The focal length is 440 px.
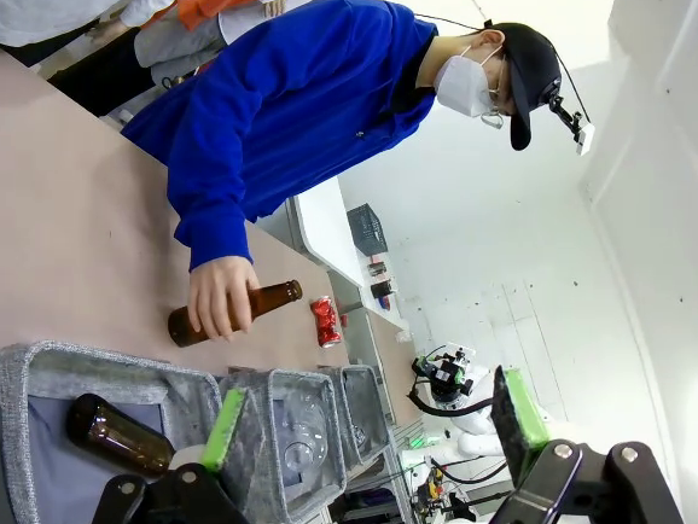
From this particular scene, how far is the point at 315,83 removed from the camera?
652mm

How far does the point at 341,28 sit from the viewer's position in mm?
590

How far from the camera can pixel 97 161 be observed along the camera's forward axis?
50.8cm

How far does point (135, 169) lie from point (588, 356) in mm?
3543

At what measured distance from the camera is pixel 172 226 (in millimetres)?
643

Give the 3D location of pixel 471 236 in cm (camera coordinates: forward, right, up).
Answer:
(372.0, 107.3, 23.1)

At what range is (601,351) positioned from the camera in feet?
10.204

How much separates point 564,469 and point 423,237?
3863 millimetres

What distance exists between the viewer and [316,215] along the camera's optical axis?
1519 mm

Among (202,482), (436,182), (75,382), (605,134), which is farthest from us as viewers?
(436,182)

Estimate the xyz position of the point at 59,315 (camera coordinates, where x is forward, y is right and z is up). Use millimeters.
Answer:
(386, -304, -54)

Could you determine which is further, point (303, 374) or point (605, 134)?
point (605, 134)

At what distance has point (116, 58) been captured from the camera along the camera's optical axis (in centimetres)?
130.2

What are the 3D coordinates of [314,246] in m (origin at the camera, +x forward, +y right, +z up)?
(1.362, -0.108, 0.047)

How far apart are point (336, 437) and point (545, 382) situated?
3008mm

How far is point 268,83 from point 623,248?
3254mm

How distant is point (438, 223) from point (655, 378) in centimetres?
231.5

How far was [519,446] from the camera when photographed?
0.103m

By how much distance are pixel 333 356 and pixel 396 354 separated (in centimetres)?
121.8

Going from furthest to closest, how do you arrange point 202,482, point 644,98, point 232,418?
point 644,98
point 232,418
point 202,482

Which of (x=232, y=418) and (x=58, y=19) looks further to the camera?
(x=58, y=19)

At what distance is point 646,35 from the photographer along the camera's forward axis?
5.237 feet
